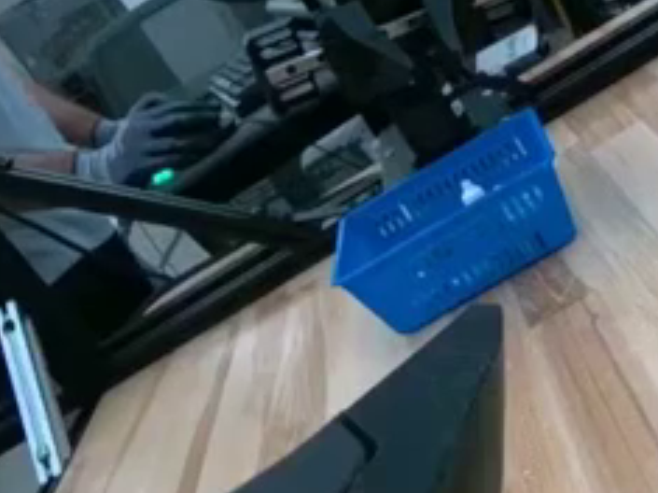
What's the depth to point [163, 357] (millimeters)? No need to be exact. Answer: 811 mm
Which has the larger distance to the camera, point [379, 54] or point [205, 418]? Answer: point [205, 418]
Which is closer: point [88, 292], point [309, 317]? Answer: point [309, 317]
